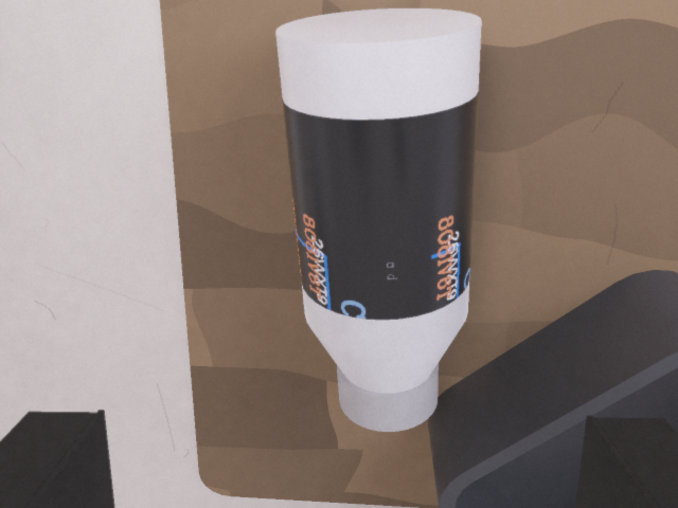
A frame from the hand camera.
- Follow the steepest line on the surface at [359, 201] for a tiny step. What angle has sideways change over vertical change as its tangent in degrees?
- Roughly 75°
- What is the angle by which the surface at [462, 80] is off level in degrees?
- Roughly 50°
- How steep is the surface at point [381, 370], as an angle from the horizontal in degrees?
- Roughly 25°
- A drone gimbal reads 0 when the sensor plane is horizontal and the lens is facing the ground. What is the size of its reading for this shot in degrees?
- Roughly 29°
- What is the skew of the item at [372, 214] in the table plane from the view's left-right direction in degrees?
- Roughly 87°
